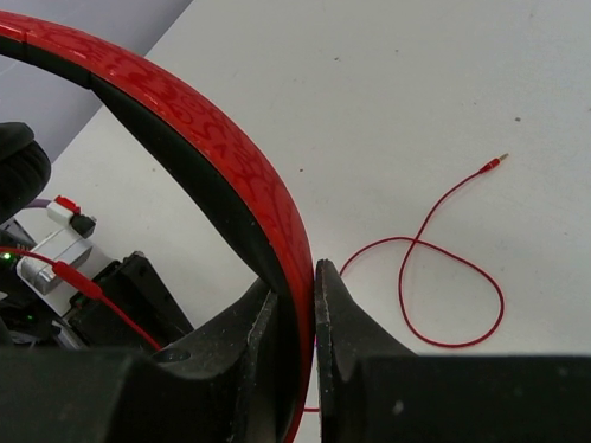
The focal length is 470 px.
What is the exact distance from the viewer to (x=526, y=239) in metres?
0.45

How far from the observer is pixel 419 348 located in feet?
1.46

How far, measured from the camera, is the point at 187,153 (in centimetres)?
10.6

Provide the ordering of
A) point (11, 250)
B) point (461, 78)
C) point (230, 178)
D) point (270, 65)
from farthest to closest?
point (270, 65) → point (461, 78) → point (11, 250) → point (230, 178)

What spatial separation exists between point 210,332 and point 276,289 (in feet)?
0.09

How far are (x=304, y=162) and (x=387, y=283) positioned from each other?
0.691 feet

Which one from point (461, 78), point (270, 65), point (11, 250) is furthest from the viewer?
point (270, 65)

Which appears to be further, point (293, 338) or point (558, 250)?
point (558, 250)

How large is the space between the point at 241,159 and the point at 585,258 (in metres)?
0.42

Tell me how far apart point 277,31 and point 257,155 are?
0.72 meters

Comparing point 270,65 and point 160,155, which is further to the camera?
point 270,65

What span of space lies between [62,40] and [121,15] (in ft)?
2.97

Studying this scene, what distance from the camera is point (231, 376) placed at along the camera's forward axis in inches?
2.46

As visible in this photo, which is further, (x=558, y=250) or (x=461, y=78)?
(x=461, y=78)

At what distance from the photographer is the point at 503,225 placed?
1.517 feet

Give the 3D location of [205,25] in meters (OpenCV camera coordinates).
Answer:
(-0.169, -0.370, 0.881)

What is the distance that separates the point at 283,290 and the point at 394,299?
38.5cm

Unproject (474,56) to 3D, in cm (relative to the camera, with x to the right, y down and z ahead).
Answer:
(22.8, -21.1, 57.5)

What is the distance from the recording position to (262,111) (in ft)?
2.30

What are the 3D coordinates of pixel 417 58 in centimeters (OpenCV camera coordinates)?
(16.5, -22.0, 61.4)

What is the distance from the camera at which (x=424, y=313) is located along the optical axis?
0.46 meters

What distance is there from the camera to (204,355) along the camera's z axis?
0.07 meters

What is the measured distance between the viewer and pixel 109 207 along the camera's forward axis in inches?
29.69
